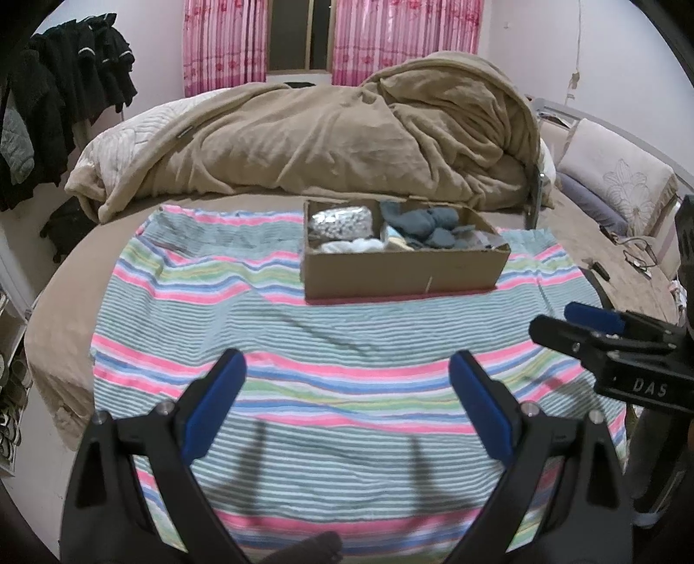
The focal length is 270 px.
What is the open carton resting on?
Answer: A striped cloth
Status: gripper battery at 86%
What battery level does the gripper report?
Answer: 86%
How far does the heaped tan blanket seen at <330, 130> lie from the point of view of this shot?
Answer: 50.0 cm.
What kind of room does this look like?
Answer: It looks like a bedroom, with a large bed and clothes hanging on the left.
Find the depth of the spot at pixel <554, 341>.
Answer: 11.6 cm.
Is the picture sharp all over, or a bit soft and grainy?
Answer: A bit soft and grainy
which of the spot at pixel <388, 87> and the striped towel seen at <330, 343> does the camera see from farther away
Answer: The spot at pixel <388, 87>.
